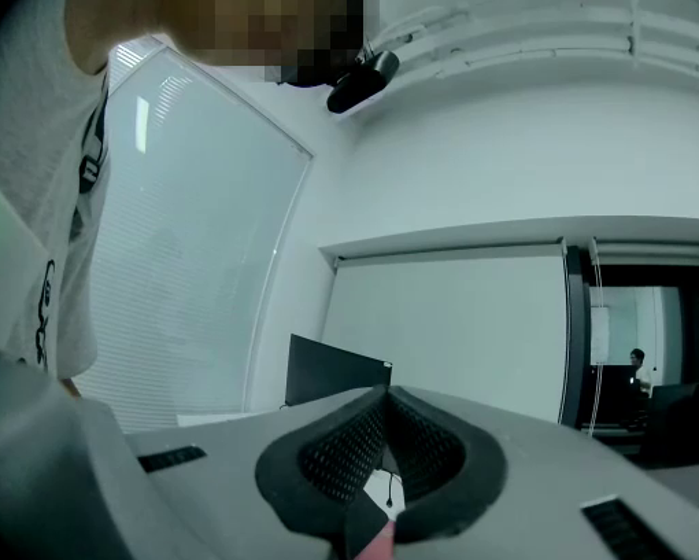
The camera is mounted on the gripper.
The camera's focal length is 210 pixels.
Which one's nearer, the spot at pixel (x=370, y=380) or the spot at pixel (x=219, y=176)?
Answer:
The nearer one is the spot at pixel (x=370, y=380).
So how far is the spot at pixel (x=531, y=316) from the spot at pixel (x=369, y=150)?
Answer:
Around 164.3 cm, point to point.
Need to know the nearer one: the spot at pixel (x=531, y=316) or the spot at pixel (x=407, y=379).
Answer:
Closer: the spot at pixel (x=531, y=316)
Please determine how far apart the spot at pixel (x=407, y=379) and the spot at pixel (x=370, y=380) are.
Answer:
They're about 38.9 cm apart.
is the spot at pixel (x=566, y=342) further away than 32 cm from cam
Answer:
yes
